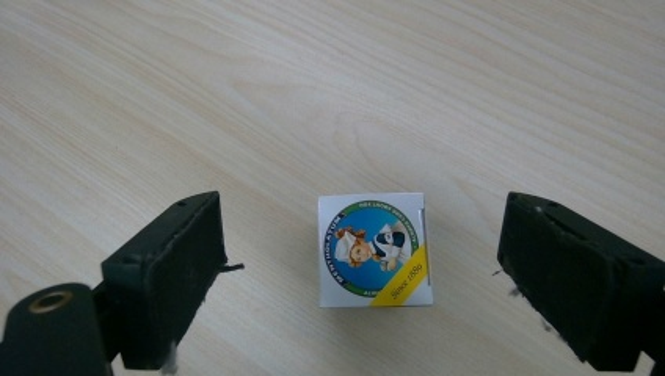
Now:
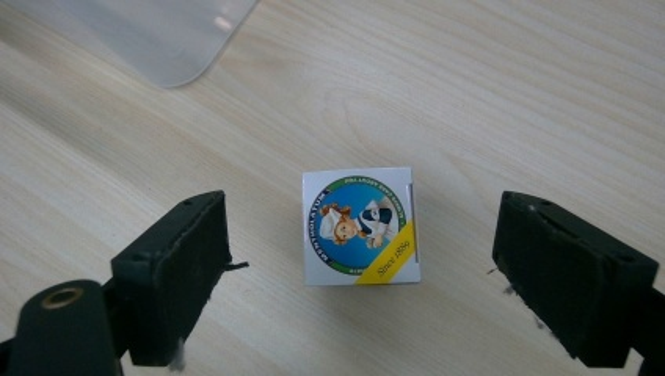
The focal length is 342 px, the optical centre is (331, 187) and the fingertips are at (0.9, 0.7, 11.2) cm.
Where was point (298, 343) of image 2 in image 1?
[307, 364]
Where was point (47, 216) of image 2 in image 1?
[62, 233]
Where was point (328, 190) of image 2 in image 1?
[343, 213]
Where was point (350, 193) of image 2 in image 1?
[365, 217]
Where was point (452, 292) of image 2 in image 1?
[460, 314]
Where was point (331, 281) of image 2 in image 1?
[346, 303]
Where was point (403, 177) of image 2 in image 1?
[416, 202]
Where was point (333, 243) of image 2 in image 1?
[348, 265]
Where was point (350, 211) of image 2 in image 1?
[365, 234]
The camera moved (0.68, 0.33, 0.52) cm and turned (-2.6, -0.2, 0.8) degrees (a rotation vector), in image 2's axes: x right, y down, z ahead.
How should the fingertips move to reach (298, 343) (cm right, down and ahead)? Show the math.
Match in image 1: (307, 364)
Lens distortion: small
Corrected for the turn = (307, 364) rotated by (2.6, 0.2, -0.8) degrees = (311, 345)
Shift in x = 311 - 298 = 13 px
Pixels from centre = 311 - 331 = -20 px
Depth = (focal length * move right - pixels from centre * move ahead) / shift = (342 * 0.68 - (-20) * 0.52) / 13 = (232.56 - (-10.4)) / 13 = 242.96 / 13 = 18.7 cm
Right of the camera = (x - centre x) * depth / focal length = (298 - 331) * 18.7 / 342 = -1.8 cm
Down from the camera = (y - centre y) * depth / focal length = (343 - 187) * 18.7 / 342 = 8.5 cm
From the fingertips = (right, down, depth) - fingertips = (-1.8, 8.5, 18.7) - (0.9, 0.7, 11.2) = (-2.7, 7.8, 7.5) cm
Between the fingers? no
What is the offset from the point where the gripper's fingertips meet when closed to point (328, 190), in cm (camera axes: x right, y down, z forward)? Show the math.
Match in image 1: (343, 213)
Lens distortion: small
Corrected for the turn = (343, 213) rotated by (2.6, 0.2, -0.8) degrees = (344, 197)
Shift in x = 344 - 328 = 16 px
Pixels from centre = 344 - 331 = 13 px
Depth = (focal length * move right - pixels from centre * move ahead) / shift = (342 * 0.68 - 13 * 0.52) / 16 = (232.56 - 6.76) / 16 = 225.8 / 16 = 14.1 cm
Right of the camera = (x - centre x) * depth / focal length = (328 - 331) * 14.1 / 342 = -0.1 cm
Down from the camera = (y - centre y) * depth / focal length = (190 - 187) * 14.1 / 342 = 0.1 cm
From the fingertips = (right, down, depth) - fingertips = (-0.1, 0.1, 14.1) - (0.9, 0.7, 11.2) = (-1.0, -0.6, 2.9) cm
Between the fingers? no
